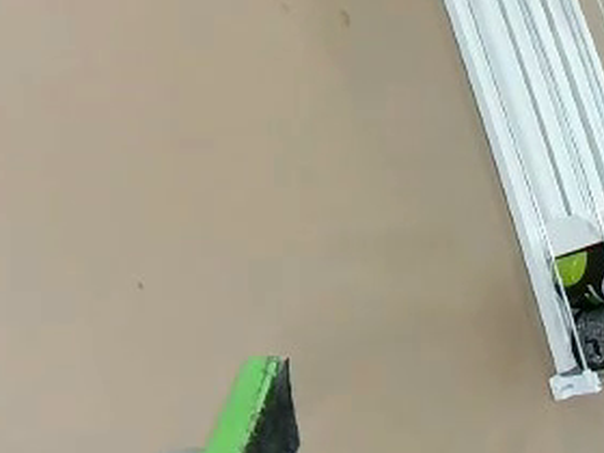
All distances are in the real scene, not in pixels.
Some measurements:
### Please compute the straight-line distance between pixel (335, 324) and pixel (557, 83).
0.350 metres

### Range to pixel (553, 328)?
0.592 metres

### Does pixel (557, 83) fall at a range of less than 1.7 metres from the camera? Yes or no?
Yes

### Tell me the distance between pixel (100, 408) and pixel (229, 156).
0.166 metres

